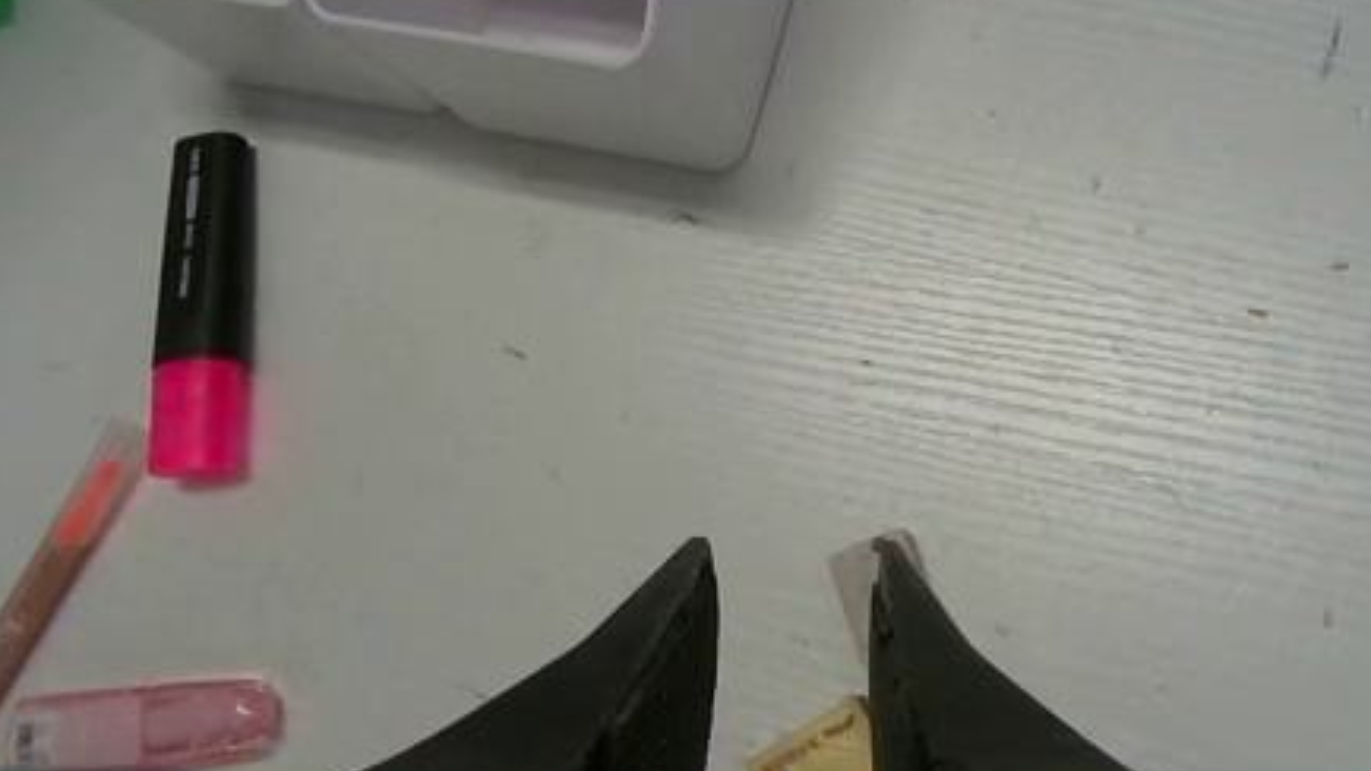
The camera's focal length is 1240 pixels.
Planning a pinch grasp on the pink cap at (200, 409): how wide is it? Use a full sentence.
Measured across, the pink cap at (200, 409) comes to 2.6 centimetres.
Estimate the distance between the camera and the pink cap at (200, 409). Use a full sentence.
The pink cap at (200, 409) lies at roughly 35.4 centimetres from the camera.
